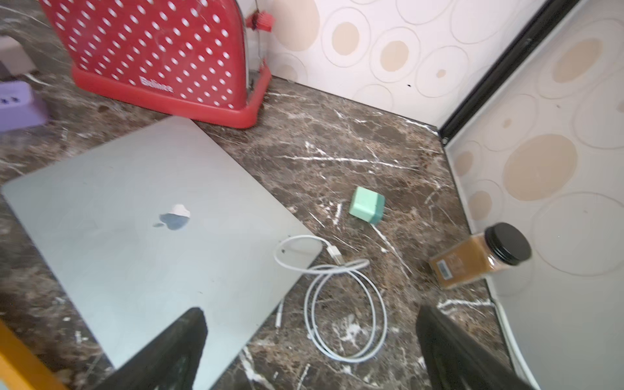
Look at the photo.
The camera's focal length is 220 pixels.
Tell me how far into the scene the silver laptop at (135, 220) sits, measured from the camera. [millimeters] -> Approx. 249 mm
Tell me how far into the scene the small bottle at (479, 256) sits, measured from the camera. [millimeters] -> Approx. 248 mm
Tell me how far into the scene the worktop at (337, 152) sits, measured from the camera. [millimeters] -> Approx. 410 mm
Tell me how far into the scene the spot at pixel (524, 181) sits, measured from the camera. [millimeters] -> Approx. 373 mm
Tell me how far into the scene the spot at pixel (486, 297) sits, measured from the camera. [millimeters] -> Approx. 310 mm
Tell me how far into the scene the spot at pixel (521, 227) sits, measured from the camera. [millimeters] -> Approx. 360 mm
